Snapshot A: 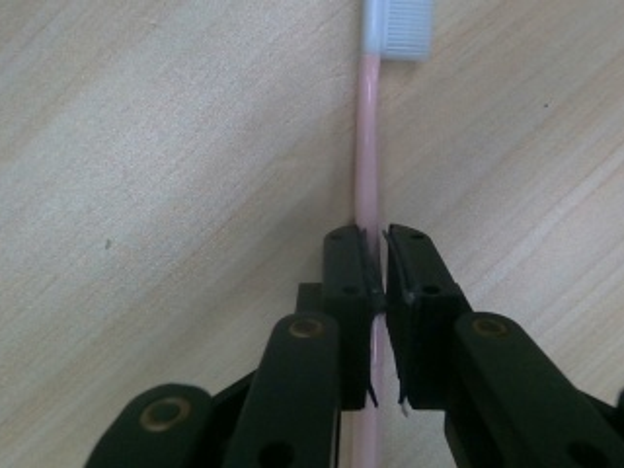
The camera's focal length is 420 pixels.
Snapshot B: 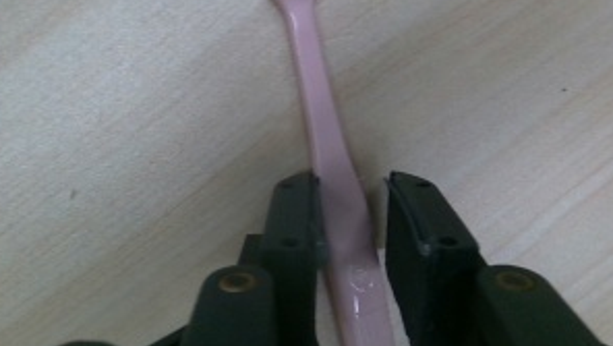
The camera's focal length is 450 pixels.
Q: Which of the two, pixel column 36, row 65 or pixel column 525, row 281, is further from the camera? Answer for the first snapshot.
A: pixel column 525, row 281
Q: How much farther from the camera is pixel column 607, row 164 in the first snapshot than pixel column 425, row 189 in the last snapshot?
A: 31 millimetres
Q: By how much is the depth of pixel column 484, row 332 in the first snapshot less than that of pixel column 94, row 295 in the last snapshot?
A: 38 millimetres
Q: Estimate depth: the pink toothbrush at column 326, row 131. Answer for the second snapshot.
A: 106 millimetres
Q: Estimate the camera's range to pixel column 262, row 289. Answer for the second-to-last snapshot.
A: 115 millimetres
